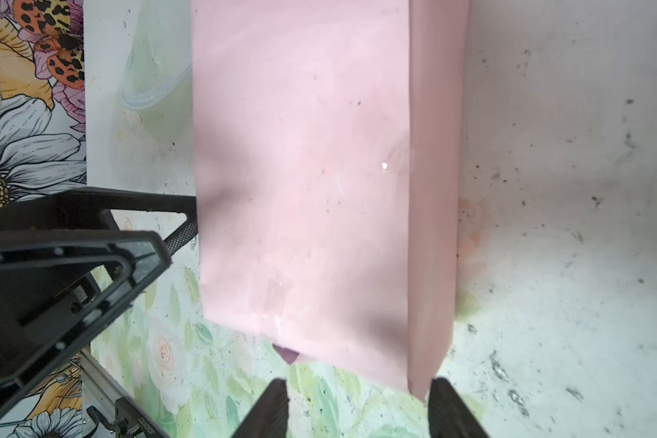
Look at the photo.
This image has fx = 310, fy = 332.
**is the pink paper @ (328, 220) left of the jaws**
Yes

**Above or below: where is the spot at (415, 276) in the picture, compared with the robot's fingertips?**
Above

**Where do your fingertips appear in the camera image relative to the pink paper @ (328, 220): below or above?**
Below

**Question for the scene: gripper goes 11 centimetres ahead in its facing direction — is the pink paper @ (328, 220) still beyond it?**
No

